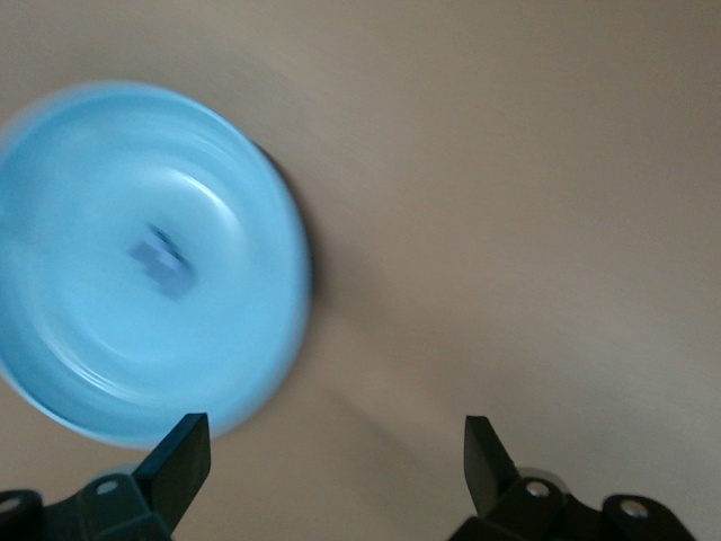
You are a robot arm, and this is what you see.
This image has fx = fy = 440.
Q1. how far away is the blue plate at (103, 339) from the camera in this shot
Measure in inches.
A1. Approximately 10.4 inches.

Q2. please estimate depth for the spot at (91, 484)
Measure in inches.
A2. Approximately 4.1 inches.

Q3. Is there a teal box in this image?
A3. No.

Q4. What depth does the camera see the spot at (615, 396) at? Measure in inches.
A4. Approximately 9.6 inches.

